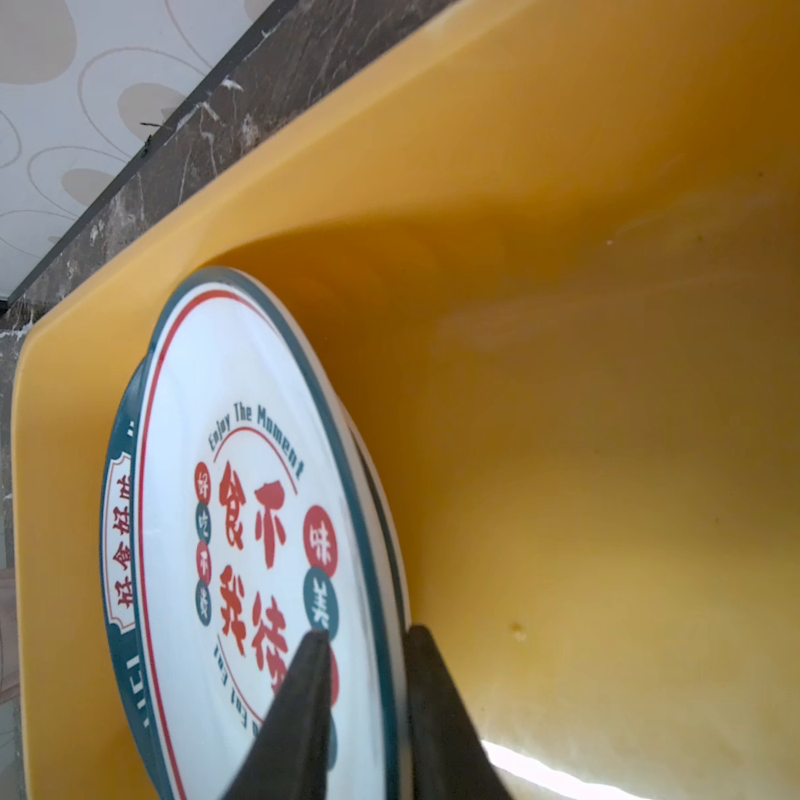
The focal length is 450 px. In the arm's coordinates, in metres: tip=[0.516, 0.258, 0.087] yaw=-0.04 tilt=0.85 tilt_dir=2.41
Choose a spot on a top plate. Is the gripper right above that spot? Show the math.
Top plate: at (262, 548)
Spot straight below the gripper: (492, 572)
Offset right in the picture ≈ -0.065 m
Offset up in the picture ≈ 0.004 m
Picture right, in the arm's axes = (cos(yaw), sin(yaw)) = (cos(-0.04), sin(-0.04)) = (0.999, -0.040)
Picture up, in the arm's axes = (-sin(yaw), cos(yaw)) = (0.040, 0.999)
Move = offset right × picture right + offset up × picture up = -0.065 × (0.999, -0.040) + 0.004 × (0.040, 0.999) = (-0.065, 0.007) m
New position = tip + move = (0.516, 0.258) + (-0.065, 0.007) = (0.451, 0.265) m
Distance to move = √((-0.065)² + 0.007²) = 0.065 m
Lined up (within 0.02 m)? 0.065 ≥ 0.02, so no
